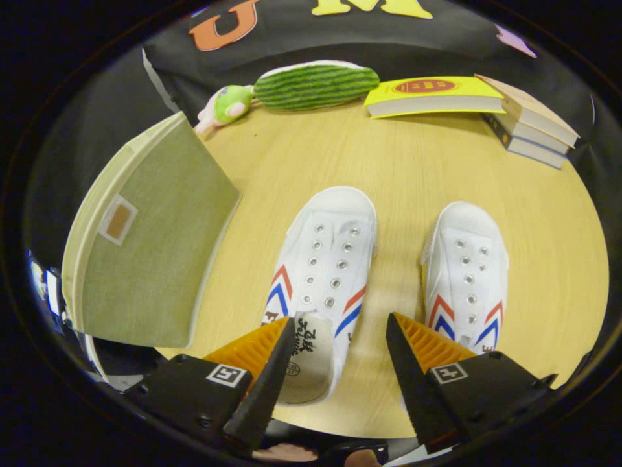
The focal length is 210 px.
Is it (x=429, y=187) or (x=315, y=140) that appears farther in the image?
(x=315, y=140)

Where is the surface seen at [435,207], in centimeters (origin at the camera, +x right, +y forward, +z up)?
(15.3, 22.5, 3.7)

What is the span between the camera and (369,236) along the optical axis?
0.623 feet

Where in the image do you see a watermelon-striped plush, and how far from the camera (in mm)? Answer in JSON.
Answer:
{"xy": [315, 85], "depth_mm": 329}

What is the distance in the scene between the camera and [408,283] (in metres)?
0.190

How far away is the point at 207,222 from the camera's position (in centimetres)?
26.7

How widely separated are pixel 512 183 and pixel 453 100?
0.664ft

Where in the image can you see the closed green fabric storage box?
(145, 253)

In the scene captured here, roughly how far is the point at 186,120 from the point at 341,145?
25.4 cm

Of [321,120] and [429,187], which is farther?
[321,120]

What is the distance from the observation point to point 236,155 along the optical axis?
39.0cm

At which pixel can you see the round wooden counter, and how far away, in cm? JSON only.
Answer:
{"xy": [398, 168], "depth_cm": 27.1}

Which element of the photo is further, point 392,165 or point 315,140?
point 315,140

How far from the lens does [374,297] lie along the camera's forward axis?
19.3cm

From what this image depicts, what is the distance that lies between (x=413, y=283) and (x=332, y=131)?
0.335 m

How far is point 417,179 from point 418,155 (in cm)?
6.4

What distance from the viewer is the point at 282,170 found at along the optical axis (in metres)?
0.324

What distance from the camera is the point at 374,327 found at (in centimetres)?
17.7

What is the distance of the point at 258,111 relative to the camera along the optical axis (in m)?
0.511

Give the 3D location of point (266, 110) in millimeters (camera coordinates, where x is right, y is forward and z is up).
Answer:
(-145, 499, 409)
